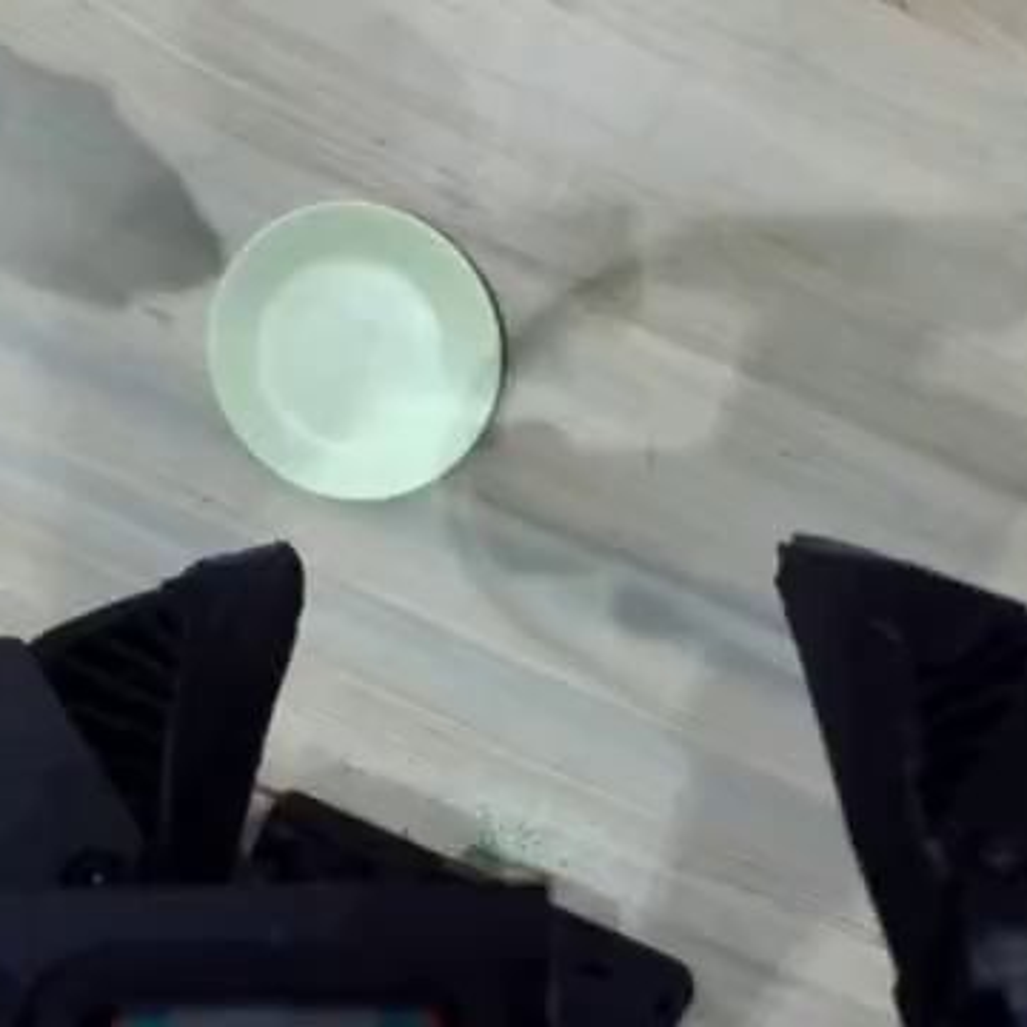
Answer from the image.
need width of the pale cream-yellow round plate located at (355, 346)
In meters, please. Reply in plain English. The breadth of the pale cream-yellow round plate located at (355, 346) is about 0.114 m.
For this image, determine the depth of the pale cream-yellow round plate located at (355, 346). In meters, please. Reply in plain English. The pale cream-yellow round plate located at (355, 346) lies at roughly 0.405 m from the camera.
